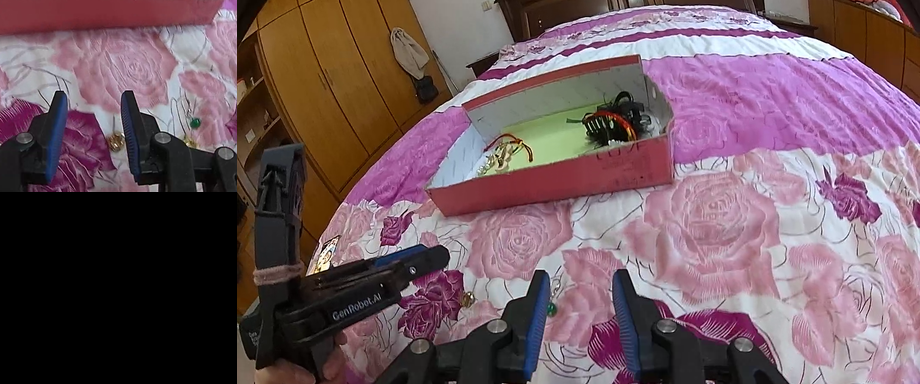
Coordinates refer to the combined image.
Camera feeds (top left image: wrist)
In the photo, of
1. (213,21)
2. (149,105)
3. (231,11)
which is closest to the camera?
(149,105)

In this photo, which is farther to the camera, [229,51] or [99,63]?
[229,51]

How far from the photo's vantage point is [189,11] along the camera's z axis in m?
0.213

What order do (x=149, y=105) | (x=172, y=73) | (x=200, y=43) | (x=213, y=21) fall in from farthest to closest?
(x=213, y=21), (x=200, y=43), (x=172, y=73), (x=149, y=105)

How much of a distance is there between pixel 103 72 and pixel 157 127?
3.83 inches

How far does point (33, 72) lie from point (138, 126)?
108mm

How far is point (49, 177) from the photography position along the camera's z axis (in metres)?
0.072

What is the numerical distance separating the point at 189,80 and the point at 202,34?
76mm

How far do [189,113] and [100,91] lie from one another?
0.084 metres

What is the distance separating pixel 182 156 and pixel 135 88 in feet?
0.370

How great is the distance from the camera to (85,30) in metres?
0.192

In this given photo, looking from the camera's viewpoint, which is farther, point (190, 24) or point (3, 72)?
point (190, 24)

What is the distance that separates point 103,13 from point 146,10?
4.3 cm

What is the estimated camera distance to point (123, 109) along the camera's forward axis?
0.364 ft

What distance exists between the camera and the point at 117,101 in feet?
0.558

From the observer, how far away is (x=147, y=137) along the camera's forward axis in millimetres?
86

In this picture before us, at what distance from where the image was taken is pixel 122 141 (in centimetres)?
15.7

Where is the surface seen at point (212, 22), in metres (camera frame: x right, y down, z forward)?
(0.133, -0.094, 0.260)

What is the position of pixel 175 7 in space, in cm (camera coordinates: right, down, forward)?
(6.1, -8.7, 19.7)

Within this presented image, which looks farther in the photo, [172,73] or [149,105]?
[172,73]

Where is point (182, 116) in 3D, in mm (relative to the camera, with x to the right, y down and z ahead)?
(57, 20, 184)

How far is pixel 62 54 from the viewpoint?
17.5cm

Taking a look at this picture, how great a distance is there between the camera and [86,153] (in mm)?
147
